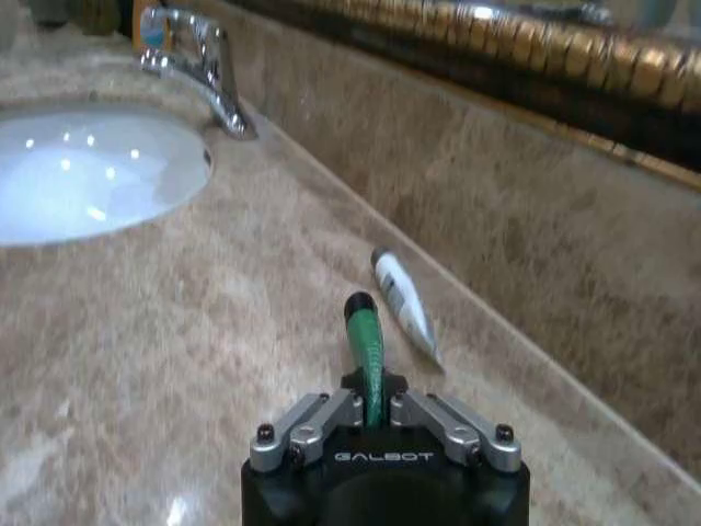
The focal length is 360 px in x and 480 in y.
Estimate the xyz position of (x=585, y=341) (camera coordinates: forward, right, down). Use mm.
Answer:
(264, 173, 39)

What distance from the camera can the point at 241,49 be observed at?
2.271 feet

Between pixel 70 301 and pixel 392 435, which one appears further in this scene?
pixel 70 301

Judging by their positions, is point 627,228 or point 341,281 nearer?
point 627,228

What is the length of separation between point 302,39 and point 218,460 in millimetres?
454

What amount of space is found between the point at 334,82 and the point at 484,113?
0.23 metres

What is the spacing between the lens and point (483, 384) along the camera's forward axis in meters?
0.27

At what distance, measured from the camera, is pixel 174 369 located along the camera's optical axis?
9.70 inches

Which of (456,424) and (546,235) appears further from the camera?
(546,235)

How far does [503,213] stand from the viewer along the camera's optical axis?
302 mm

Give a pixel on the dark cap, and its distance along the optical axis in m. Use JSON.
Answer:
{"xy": [358, 305], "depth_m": 0.253}

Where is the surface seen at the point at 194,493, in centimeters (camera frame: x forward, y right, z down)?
(19.1, -8.6, 9.0)

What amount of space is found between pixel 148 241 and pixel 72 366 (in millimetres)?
132

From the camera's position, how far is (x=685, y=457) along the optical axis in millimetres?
227

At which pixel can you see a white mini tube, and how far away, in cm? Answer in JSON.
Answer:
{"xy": [404, 308], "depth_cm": 28.9}

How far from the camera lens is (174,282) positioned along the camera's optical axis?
31.1 centimetres

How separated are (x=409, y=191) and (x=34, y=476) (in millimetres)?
339

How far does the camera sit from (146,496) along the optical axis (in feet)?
0.62

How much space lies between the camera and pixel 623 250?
0.772ft
